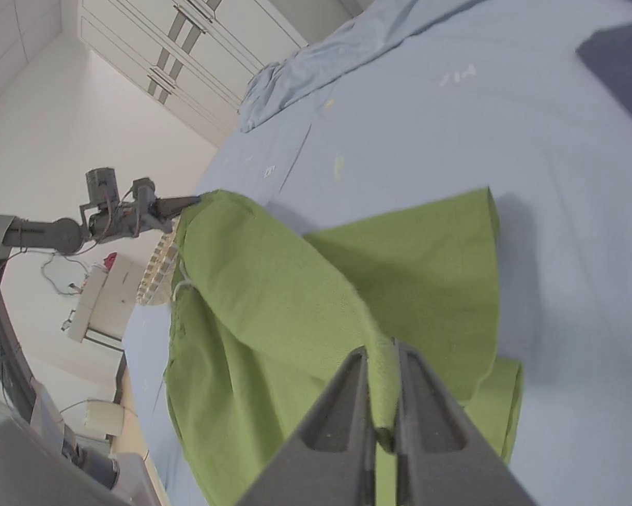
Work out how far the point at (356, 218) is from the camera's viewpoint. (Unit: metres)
0.279 m
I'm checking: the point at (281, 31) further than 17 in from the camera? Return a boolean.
true
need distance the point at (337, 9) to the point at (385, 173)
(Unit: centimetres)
152.8 cm
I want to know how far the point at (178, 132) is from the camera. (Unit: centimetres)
230.7 cm
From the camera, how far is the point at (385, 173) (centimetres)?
27.8 cm
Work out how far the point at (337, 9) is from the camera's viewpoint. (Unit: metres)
1.137 m
